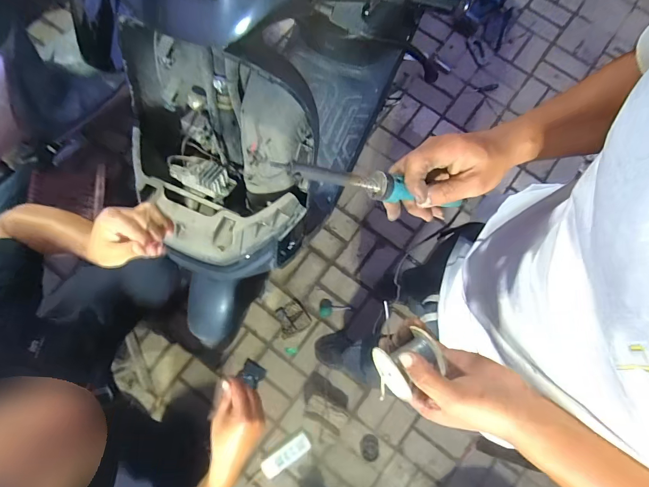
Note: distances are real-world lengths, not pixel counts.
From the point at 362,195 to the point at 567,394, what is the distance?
1144mm

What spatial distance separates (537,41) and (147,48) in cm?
159.2

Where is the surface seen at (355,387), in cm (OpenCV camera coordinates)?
(11.0, 51.8, 125.2)

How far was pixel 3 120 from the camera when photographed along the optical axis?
1035 millimetres

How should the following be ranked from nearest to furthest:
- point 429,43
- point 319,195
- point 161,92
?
point 161,92, point 319,195, point 429,43

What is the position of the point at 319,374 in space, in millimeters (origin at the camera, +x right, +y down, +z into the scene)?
(-17, 479, 1271)

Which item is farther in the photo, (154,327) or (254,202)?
(154,327)

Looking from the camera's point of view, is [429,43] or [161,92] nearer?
[161,92]

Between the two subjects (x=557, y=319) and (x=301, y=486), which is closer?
(x=557, y=319)

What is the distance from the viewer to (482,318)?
38.6 centimetres

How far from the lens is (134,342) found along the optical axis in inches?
49.76

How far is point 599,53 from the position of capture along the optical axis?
4.837 ft

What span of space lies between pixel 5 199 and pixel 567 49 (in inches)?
86.40

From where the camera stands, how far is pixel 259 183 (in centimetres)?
63.7

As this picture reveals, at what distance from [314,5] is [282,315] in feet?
3.45

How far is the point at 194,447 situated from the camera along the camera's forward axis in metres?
1.01

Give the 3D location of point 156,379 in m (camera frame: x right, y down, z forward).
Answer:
(-0.590, 0.479, 1.223)

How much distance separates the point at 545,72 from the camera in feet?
4.79

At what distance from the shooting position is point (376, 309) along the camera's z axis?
127.8cm

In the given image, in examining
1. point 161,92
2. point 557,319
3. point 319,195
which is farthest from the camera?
point 319,195

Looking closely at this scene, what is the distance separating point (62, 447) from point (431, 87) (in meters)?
1.53

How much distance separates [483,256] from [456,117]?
120.6 centimetres

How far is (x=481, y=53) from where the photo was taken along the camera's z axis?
1.46m
